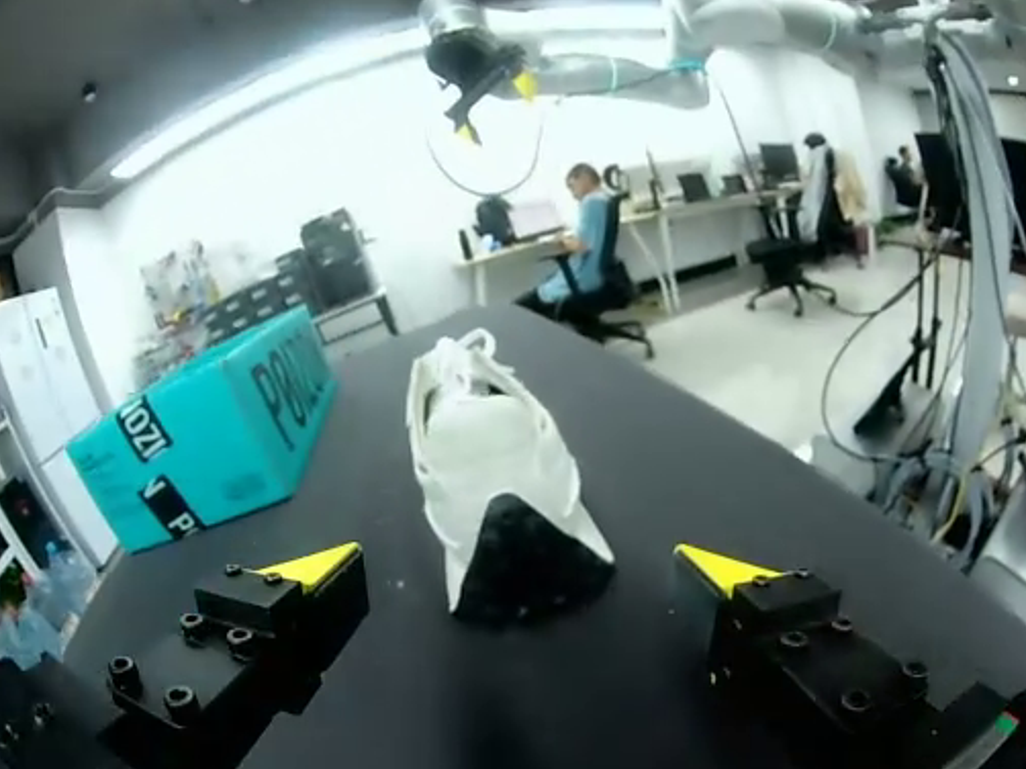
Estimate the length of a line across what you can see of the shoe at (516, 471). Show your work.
True size ≈ 7.4 cm
Endpoints: (424, 495), (572, 457)
Apparent size = sqrt((572 - 424)^2 + (495 - 457)^2) = 153 px
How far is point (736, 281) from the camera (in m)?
3.40
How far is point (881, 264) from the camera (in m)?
2.88
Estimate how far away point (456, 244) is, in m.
3.10
